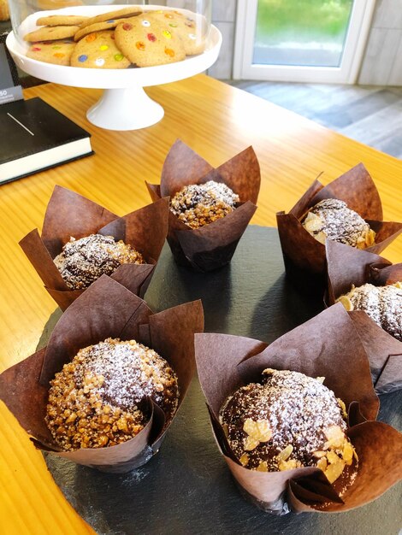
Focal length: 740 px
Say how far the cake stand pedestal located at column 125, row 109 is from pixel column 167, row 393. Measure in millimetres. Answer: ~527 mm
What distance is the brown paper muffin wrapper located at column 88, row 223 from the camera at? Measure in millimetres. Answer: ~734 mm
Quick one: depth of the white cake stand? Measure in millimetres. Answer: ~902 mm
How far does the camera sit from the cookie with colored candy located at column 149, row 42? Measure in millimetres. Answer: ~935 mm
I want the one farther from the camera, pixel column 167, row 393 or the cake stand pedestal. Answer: the cake stand pedestal
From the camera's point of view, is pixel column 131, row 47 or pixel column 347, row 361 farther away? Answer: pixel column 131, row 47
